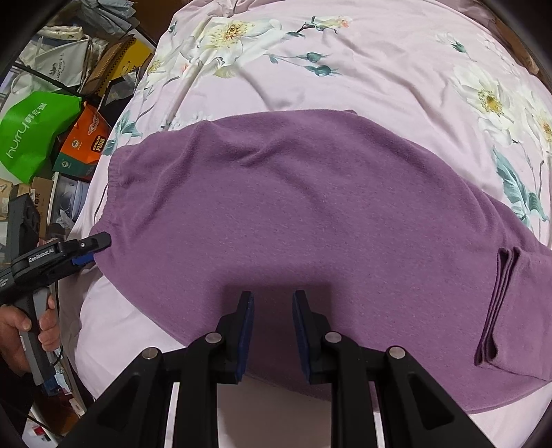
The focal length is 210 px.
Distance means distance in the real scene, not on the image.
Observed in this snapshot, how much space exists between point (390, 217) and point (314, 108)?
121 mm

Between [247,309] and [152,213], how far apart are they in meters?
0.148

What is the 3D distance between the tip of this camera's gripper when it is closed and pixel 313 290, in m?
0.025

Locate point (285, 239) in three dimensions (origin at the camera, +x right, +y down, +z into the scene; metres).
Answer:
(0.007, -0.001, 0.146)

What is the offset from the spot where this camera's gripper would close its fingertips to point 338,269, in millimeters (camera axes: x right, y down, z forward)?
(40, -18, 5)

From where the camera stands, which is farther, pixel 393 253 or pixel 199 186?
pixel 199 186

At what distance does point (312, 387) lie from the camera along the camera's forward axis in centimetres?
11.8

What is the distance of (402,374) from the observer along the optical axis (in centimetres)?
5.4

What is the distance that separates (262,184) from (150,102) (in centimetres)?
25.1

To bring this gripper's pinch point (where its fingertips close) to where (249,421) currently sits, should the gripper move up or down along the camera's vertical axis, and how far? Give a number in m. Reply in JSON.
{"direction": "down", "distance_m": 0.109}

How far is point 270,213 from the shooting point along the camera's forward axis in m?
0.152

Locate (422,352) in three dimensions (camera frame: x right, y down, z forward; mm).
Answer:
(103, 78, 107)

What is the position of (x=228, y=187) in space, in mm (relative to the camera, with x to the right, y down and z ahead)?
(-38, -42, 165)

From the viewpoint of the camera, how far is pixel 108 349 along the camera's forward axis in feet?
0.546

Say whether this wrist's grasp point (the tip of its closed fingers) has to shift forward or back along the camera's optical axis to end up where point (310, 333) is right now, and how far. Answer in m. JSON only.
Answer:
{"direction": "back", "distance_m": 0.048}

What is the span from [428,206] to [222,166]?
0.165m

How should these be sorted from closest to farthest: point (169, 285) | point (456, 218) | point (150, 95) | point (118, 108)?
point (456, 218) → point (169, 285) → point (150, 95) → point (118, 108)

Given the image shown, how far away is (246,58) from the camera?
0.629 ft

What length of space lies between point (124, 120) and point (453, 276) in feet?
1.506

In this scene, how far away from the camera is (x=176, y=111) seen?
0.213m

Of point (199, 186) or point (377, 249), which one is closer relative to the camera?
point (377, 249)

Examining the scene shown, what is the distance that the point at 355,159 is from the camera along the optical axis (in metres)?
0.138

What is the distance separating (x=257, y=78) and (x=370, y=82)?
0.121 meters

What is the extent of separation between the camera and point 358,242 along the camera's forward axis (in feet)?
0.437

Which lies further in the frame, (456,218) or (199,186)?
(199,186)

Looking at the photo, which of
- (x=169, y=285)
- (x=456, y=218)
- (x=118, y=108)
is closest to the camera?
(x=456, y=218)

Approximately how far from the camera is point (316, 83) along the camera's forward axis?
168 mm
